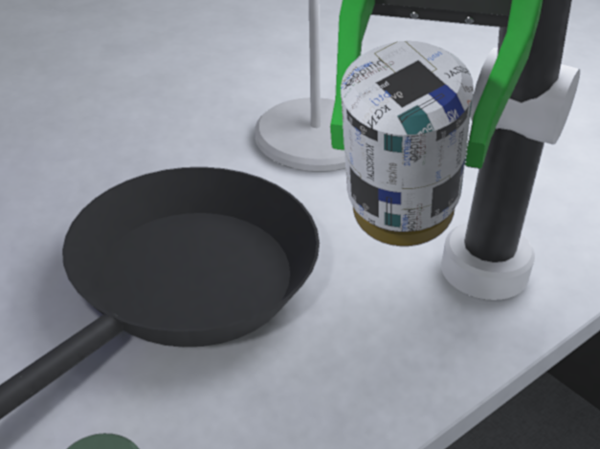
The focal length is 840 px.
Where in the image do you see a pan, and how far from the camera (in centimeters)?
[167, 272], 80.8 centimeters

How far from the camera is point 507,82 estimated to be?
444mm

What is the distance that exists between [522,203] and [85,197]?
0.458 metres

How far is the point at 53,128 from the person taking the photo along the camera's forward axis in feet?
3.313

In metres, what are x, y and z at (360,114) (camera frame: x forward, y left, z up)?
(0.389, -0.028, 0.051)

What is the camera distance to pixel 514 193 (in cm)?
73.8

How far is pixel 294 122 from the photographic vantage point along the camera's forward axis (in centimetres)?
100.3

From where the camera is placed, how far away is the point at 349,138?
41.0 cm

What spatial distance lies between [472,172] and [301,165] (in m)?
0.196

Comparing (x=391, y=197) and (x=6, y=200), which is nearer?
(x=391, y=197)

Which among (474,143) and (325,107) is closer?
(474,143)

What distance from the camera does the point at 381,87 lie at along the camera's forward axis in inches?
15.45

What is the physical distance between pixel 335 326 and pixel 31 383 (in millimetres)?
275

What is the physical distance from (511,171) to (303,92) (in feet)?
1.417

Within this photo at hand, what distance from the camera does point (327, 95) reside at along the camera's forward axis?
1.093 m

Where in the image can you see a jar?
[406, 139]

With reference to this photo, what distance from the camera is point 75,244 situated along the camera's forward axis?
31.01 inches

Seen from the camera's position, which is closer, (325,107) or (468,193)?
(468,193)

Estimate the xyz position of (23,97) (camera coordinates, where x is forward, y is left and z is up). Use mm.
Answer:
(1064, 354, 162)
